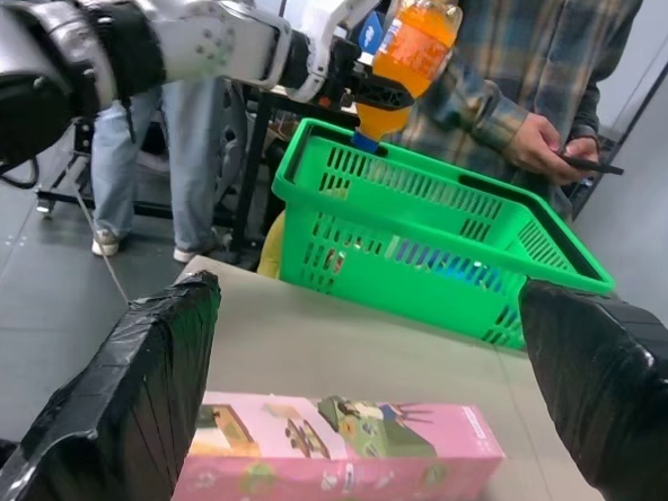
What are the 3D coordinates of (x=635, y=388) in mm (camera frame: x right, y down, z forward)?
(43, 20, 64)

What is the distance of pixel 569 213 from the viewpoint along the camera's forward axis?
0.903m

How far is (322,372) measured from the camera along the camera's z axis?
423mm

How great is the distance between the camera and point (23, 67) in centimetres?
22.9

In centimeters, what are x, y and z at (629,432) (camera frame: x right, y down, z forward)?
(4.4, 2.7, 6.6)

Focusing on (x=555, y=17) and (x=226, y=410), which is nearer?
(x=226, y=410)

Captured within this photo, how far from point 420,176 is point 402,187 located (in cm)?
3.4

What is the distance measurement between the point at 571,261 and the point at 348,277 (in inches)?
11.14

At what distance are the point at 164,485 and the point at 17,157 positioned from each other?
9.85 inches

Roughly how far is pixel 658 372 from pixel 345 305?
1.563ft

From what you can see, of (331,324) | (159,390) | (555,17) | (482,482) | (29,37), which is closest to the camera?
(159,390)

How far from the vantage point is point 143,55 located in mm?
282

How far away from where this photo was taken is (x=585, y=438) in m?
0.076

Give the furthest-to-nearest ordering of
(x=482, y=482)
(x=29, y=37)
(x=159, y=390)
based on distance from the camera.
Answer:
(x=482, y=482)
(x=29, y=37)
(x=159, y=390)

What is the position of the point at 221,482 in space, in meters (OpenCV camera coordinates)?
(-0.068, 0.141, 0.267)

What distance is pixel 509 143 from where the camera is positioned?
76.3cm

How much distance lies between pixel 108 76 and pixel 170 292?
0.246 m

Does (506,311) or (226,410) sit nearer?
(226,410)

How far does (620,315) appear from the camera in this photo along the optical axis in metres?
0.072

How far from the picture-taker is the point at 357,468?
288 mm

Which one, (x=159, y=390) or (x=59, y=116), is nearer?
(x=159, y=390)

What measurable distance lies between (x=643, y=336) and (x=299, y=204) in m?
0.454

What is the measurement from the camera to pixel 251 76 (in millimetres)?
359
